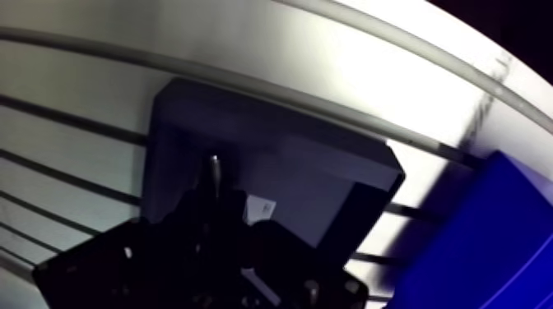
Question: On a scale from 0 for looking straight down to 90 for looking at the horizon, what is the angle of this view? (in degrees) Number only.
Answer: 30

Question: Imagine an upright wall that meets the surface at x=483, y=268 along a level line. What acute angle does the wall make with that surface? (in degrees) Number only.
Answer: 1

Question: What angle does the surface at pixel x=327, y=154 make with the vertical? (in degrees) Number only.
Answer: 89

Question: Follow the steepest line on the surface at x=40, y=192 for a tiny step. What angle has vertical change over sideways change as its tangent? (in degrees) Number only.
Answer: 0

